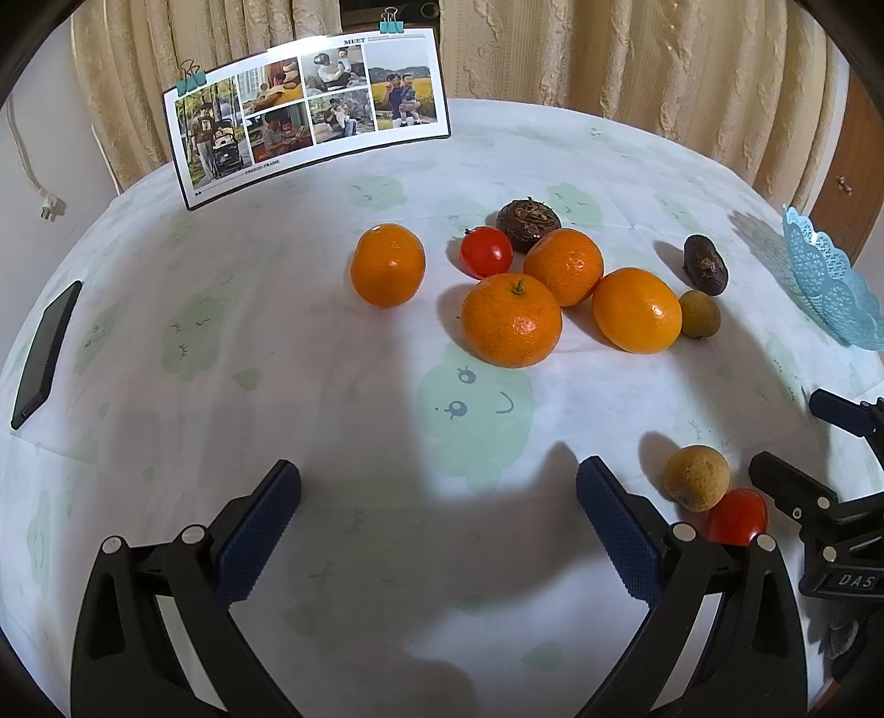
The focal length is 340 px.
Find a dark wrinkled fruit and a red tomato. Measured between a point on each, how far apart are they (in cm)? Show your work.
Dark wrinkled fruit: at (528, 224), depth ≈ 17.5 cm
Red tomato: at (487, 252), depth ≈ 15.9 cm
Gap in the image plane ≈ 3.6 cm
Depth gap = 17.5 - 15.9 = 1.6 cm
Total distance = √(gap in the image plane² + depth gap²) = √(3.6² + 1.6²) = 3.9 cm
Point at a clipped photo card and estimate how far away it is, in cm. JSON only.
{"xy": [310, 111], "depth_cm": 25.0}
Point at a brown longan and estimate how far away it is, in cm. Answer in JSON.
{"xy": [699, 313], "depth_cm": 13.7}
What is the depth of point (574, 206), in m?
0.23
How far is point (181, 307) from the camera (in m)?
0.17
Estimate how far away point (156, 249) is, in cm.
21.3
